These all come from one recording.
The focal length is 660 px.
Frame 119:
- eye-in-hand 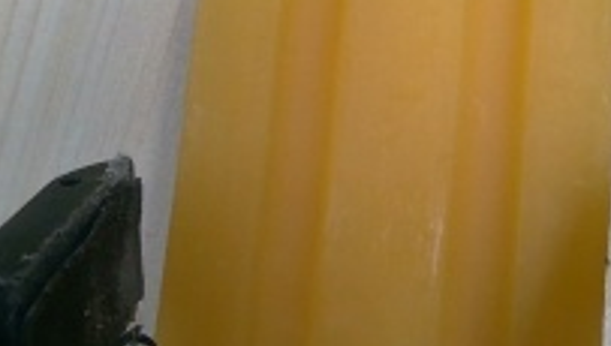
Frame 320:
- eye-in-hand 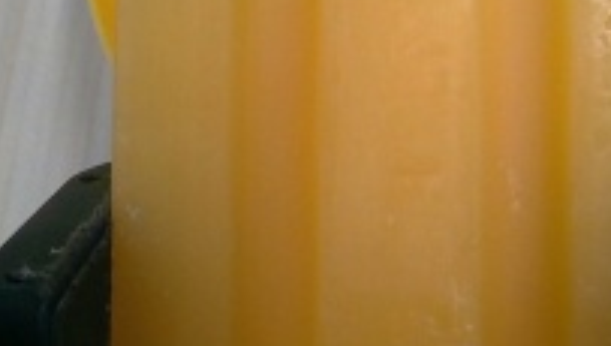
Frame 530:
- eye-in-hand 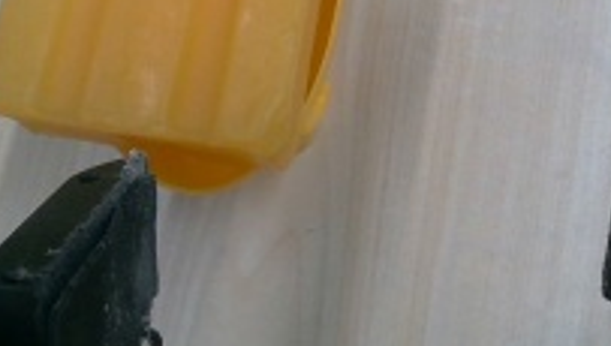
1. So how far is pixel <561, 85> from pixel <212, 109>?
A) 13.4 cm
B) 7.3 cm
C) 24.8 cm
A) 13.4 cm
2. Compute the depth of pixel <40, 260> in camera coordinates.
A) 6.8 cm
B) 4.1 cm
A) 6.8 cm
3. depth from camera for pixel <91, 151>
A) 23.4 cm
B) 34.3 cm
A) 23.4 cm
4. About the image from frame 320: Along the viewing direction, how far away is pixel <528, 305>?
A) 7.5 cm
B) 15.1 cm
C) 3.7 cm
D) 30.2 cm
A) 7.5 cm
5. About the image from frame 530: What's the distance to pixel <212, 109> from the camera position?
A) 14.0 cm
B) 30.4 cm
A) 14.0 cm
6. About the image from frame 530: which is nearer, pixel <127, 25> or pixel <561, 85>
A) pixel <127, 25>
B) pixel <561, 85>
A) pixel <127, 25>
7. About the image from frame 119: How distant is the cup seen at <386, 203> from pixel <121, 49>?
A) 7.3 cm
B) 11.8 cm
A) 7.3 cm
